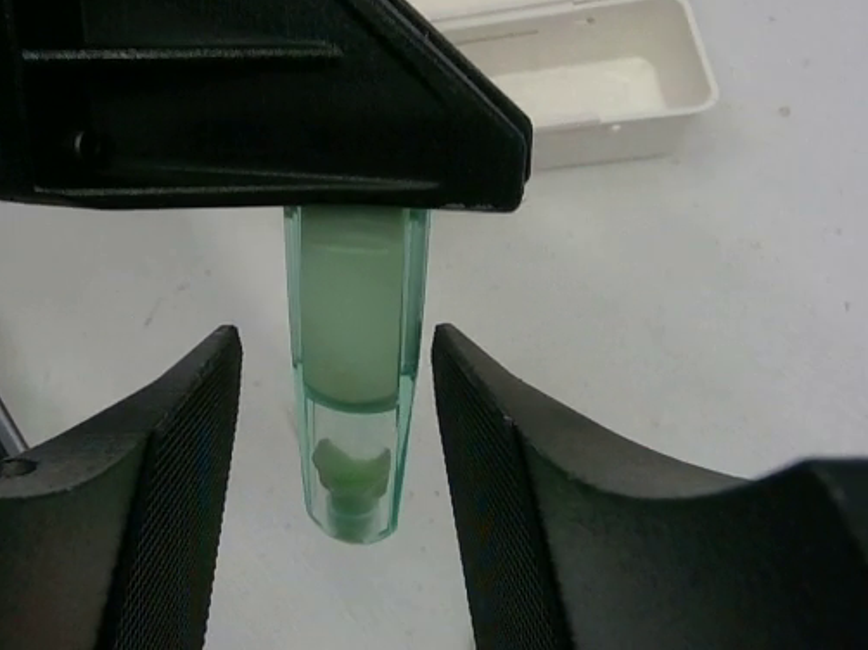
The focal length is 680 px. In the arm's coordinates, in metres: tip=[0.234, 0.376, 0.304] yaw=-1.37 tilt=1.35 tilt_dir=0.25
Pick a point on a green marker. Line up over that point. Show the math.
Green marker: at (357, 260)
Going straight down, the gripper lands at: (335, 327)
Offset right in the image ≈ 0.011 m
Offset up in the image ≈ 0.000 m
Image right, in the arm's axes = (cos(yaw), sin(yaw)) = (cos(-1.37), sin(-1.37)) = (0.199, -0.980)
Image up, in the arm's axes = (-sin(yaw), cos(yaw)) = (0.980, 0.199)
Move = offset right · image right + offset up · image up = 0.011 · (0.199, -0.980) + 0.000 · (0.980, 0.199) = (0.002, -0.011) m
New position = tip + move = (0.234, 0.376) + (0.002, -0.011) = (0.236, 0.365) m
Length of the move = √(0.002² + (-0.011)²) = 0.011 m
Lined up before moving (within 0.02 m)? 0.011 < 0.02, so yes
